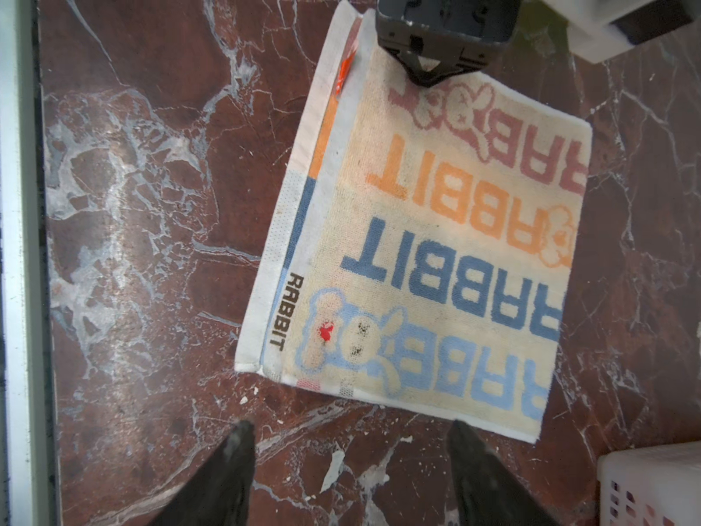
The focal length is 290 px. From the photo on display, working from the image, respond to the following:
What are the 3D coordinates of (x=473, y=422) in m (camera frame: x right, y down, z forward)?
(0.100, 0.122, 0.242)

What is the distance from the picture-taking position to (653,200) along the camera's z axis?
33.1 centimetres

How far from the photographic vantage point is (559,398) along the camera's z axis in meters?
0.276

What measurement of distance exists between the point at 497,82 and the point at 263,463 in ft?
1.094

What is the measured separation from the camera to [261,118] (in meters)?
0.199

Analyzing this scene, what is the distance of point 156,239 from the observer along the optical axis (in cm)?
17.7

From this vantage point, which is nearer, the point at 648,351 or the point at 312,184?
the point at 312,184

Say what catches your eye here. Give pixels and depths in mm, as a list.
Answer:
- cream towel [440, 255]: 236 mm

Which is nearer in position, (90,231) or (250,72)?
(90,231)

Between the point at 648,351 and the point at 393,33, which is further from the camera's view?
the point at 648,351

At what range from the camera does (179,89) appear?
0.605ft

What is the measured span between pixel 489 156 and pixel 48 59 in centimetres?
30.2

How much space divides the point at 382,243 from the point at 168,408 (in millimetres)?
169

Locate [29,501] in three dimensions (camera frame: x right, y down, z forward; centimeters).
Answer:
(-16.8, 11.7, 15.2)

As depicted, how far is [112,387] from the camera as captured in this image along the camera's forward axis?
0.546ft

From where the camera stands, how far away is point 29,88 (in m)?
0.161

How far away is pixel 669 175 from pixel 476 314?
0.309 metres

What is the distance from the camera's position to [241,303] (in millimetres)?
190
